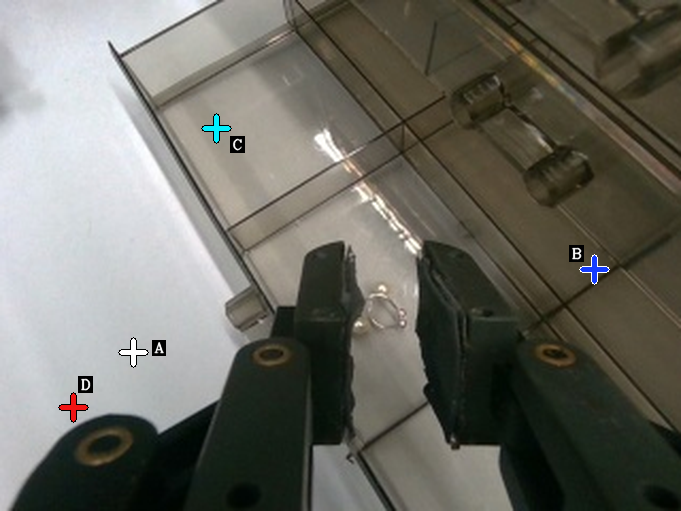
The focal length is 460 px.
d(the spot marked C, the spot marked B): 139 mm
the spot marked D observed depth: 140 mm
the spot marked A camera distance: 144 mm
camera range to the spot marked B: 142 mm
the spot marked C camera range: 173 mm
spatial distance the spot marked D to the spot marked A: 23 mm
